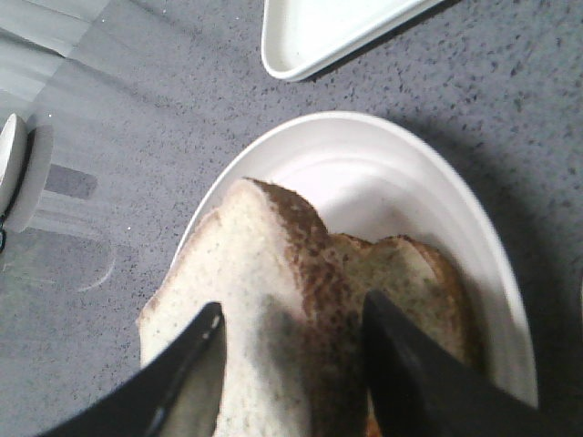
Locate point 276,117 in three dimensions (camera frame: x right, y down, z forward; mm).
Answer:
(-7, -52, 260)

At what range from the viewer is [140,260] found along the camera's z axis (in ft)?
1.123

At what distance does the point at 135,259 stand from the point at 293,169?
0.623 ft

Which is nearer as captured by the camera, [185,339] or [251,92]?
[185,339]

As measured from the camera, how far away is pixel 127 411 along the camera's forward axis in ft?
0.224

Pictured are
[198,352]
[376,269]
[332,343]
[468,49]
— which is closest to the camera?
[198,352]

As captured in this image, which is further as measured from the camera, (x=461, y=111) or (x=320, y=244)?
(x=461, y=111)

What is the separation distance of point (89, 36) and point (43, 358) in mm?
470

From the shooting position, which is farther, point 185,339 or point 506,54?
point 506,54

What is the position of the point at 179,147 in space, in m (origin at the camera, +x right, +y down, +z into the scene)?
(-0.084, -0.047, 0.346)

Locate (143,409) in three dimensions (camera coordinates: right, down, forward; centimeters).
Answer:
(-2.2, 3.1, 6.9)

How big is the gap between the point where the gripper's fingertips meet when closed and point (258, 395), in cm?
2.7

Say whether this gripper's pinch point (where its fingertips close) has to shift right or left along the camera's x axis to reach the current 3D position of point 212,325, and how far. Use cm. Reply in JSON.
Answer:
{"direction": "left", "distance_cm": 2.0}

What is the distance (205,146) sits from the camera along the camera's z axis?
31.6 centimetres

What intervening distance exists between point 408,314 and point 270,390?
0.049 m

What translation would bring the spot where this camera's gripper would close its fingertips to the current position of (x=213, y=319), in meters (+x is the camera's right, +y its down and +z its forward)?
(-0.020, -0.007, -0.016)

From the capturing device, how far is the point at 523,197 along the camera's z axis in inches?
5.69

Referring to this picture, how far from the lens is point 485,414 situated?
64 millimetres

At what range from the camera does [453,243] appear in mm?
143

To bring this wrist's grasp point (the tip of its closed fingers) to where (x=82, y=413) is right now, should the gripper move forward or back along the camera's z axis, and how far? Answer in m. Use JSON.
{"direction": "back", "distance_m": 0.048}

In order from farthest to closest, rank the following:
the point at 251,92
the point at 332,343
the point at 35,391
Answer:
1. the point at 35,391
2. the point at 251,92
3. the point at 332,343

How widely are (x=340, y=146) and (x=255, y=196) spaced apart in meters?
0.057

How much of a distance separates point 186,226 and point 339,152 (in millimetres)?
149

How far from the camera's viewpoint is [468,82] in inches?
6.72

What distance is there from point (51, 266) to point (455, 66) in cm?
49.9

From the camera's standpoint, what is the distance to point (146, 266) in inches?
13.11

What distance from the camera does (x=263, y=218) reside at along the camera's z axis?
14.1cm
